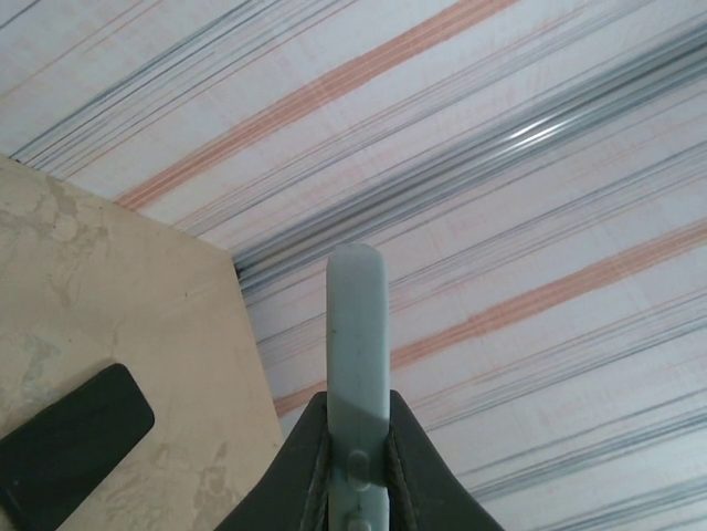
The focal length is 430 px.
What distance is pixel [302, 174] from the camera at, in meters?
I'd say 0.624 meters.
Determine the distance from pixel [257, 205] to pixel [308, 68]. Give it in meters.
My estimate is 0.257 meters.
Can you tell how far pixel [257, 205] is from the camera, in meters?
0.657 meters or so.
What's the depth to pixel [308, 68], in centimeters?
44.9 centimeters.
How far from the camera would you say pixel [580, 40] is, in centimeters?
It's roughly 56.4 centimeters from the lens.
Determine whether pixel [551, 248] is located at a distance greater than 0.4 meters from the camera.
Yes.
